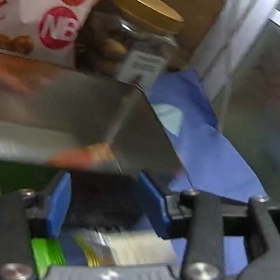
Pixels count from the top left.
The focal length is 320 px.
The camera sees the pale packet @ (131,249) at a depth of 0.21 meters.
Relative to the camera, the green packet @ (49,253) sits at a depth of 0.20 meters.
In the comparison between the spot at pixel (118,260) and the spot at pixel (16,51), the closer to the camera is the spot at pixel (118,260).
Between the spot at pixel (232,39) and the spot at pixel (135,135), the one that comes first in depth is the spot at pixel (135,135).
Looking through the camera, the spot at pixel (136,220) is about 0.28 meters away.
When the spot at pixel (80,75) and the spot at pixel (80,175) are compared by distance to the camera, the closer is the spot at pixel (80,175).
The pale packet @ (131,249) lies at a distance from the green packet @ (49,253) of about 0.06 meters.
